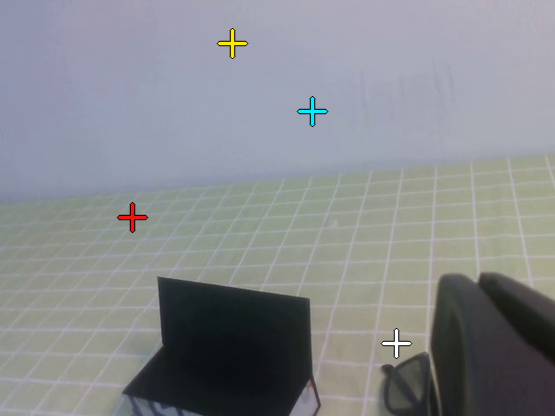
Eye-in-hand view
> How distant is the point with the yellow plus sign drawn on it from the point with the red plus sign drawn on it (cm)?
about 35.9 cm
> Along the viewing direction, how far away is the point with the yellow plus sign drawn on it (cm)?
about 78.9 cm
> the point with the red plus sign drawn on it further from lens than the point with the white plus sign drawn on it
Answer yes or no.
yes
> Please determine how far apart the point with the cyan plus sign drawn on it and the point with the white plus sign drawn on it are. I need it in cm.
about 42.2 cm
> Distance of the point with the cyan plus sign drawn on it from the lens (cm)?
about 81.7 cm
